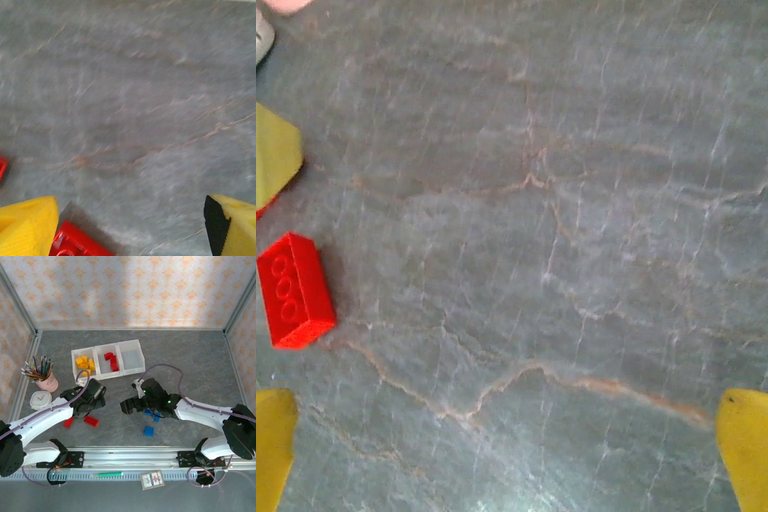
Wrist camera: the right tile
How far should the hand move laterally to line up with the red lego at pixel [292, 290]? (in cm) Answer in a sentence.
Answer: Laterally, the red lego at pixel [292, 290] lies away from the gripper tips by 12cm left.
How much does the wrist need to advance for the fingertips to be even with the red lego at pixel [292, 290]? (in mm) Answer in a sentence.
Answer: The forward distance from the fingertips along the tool axis to the red lego at pixel [292, 290] is 140mm.
